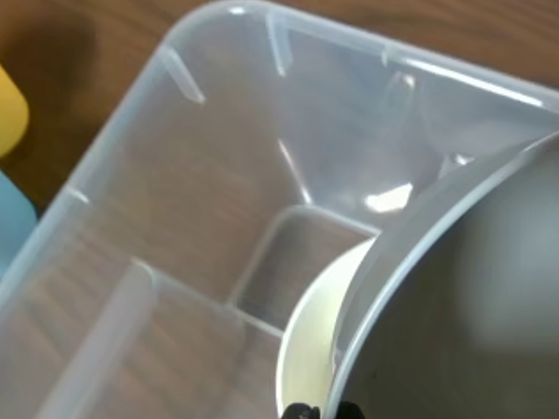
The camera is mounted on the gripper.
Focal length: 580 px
Which one is closer up, pixel (294, 46) or pixel (18, 269)? Tell me briefly. Answer: In the comparison between pixel (294, 46) and pixel (18, 269), the closer to the camera is pixel (18, 269).
From the camera's viewpoint, is pixel (186, 195) closer in than pixel (455, 78)? (yes/no) Answer: no
From the camera, how far is pixel (340, 251)? Tell me briefly. Answer: Seen from the camera, pixel (340, 251) lies at a depth of 11.6in.
How far into the scene is pixel (476, 144), counting from the camera? Tell me briefly. Answer: Along the camera's viewing axis, pixel (476, 144) is 7.5in out.
Camera-to-pixel (140, 315) range? Tell me briefly. Answer: The range from the camera to pixel (140, 315) is 8.7in.
